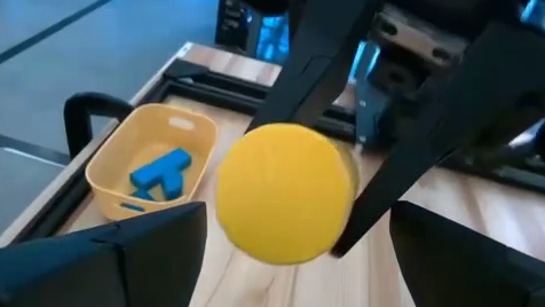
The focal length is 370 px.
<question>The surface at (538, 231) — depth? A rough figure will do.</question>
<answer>About 52 cm.</answer>
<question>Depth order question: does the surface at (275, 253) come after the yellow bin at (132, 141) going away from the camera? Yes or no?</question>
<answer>No.</answer>
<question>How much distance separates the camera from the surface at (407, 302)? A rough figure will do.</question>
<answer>I'd estimate 39 cm.</answer>
